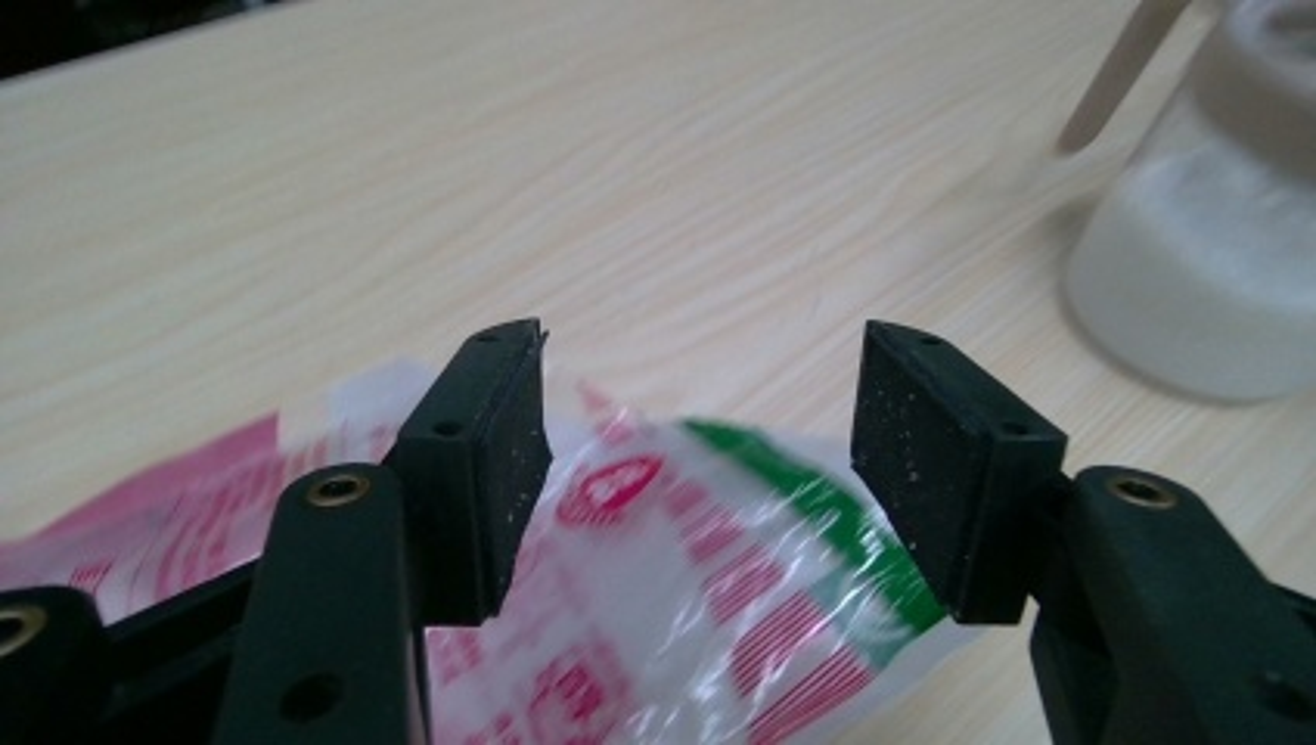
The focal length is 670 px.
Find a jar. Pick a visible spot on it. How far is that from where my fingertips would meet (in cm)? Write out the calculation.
Where the fingertips would meet: at (719, 411), depth ~ 11.2 cm
Jar: at (1212, 265), depth ~ 18.0 cm
Ahead = object depth - fingertip depth = 18.0 - 11.2 = 6.8 cm
Right of the fingertips ~ 14.0 cm
Down from the fingertips ~ -3.5 cm
Distance = sqrt(ahead**2 + right**2 + down**2) = sqrt(6.8**2 + 14.0**2 + (-3.5)**2) = 16.0 cm
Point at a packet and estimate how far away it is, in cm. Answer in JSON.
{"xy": [699, 550], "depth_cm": 14.4}
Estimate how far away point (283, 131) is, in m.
0.307
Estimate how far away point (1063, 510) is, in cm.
7.4
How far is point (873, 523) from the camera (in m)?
0.134
